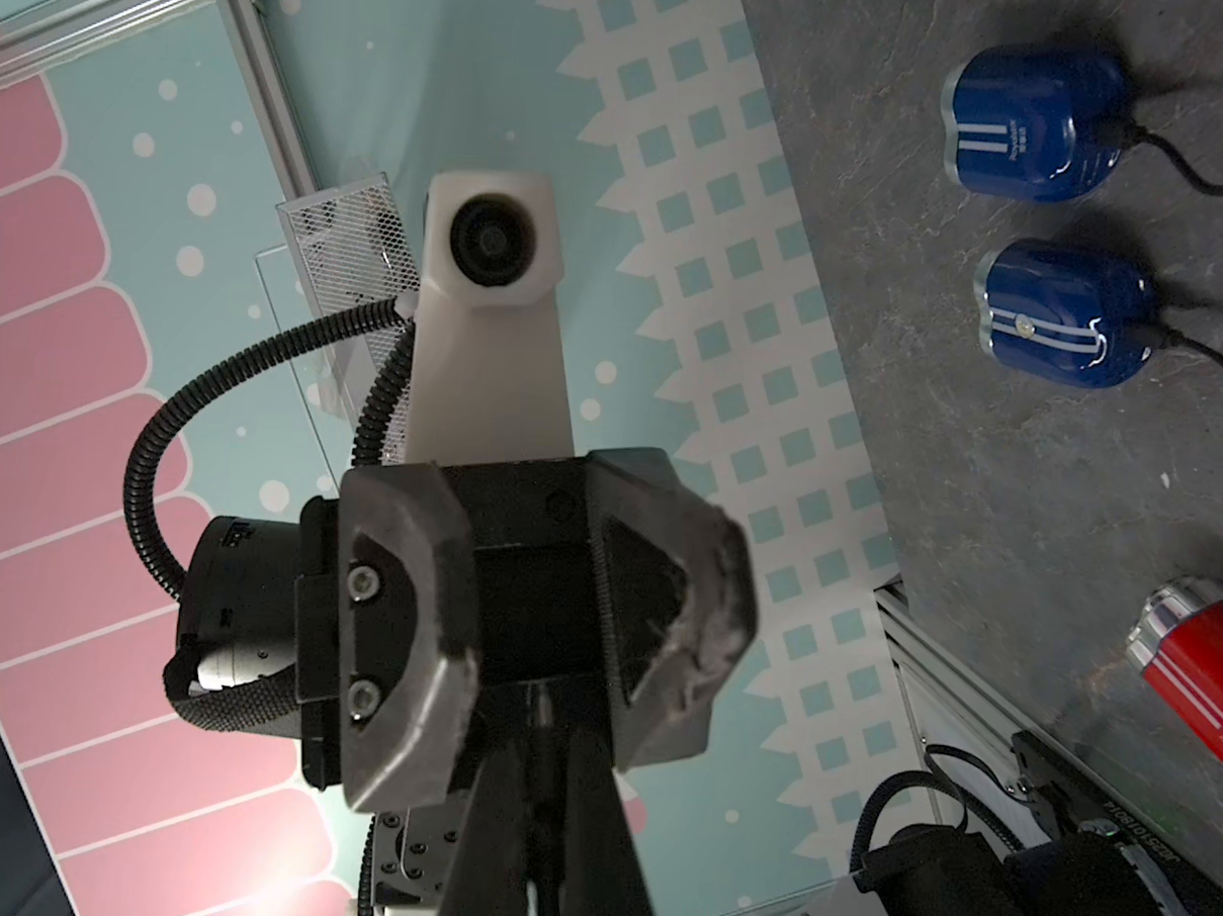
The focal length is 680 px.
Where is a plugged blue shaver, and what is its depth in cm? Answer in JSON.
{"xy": [1034, 98], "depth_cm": 25.7}
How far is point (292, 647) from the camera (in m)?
0.229
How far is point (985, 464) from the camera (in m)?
0.420
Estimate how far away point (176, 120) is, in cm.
65.6
